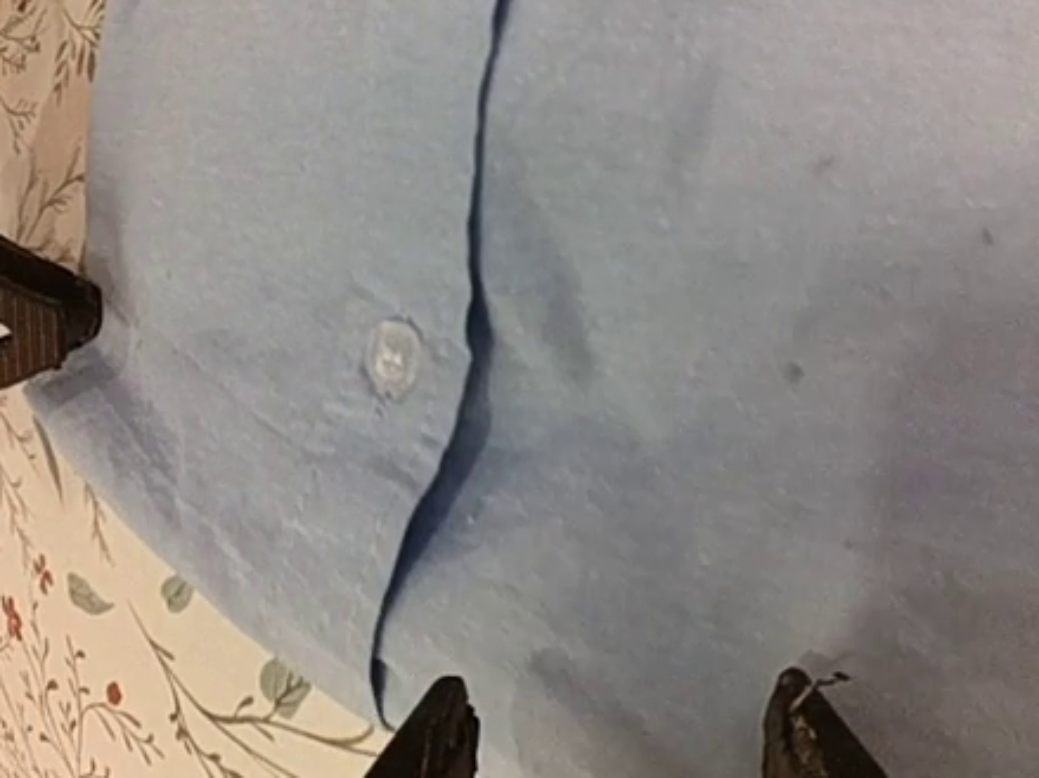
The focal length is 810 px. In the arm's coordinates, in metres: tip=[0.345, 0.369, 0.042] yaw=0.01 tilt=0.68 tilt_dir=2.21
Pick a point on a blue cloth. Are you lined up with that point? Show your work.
Blue cloth: pixel (685, 180)
Going straight down, the gripper lands at: (688, 648)
Gap right in the picture ≈ 0.003 m
Gap up in the picture ≈ 0.071 m
Picture right, in the arm's axes = (cos(yaw), sin(yaw)) = (cos(0.01), sin(0.01)) = (1.000, 0.010)
Picture up, in the arm's axes = (-sin(yaw), cos(yaw)) = (-0.010, 1.000)
Move = gap right * picture right + gap up * picture up = 0.003 * (1.000, 0.010) + 0.071 * (-0.010, 1.000) = (0.002, 0.071) m
Target = tip + move = (0.345, 0.369) + (0.002, 0.071) = (0.347, 0.440) m
Length of the move = sqrt(0.002^2 + 0.071^2) = 0.071 m
Lined up (within 0.02 m)? 0.071 >= 0.02, so no
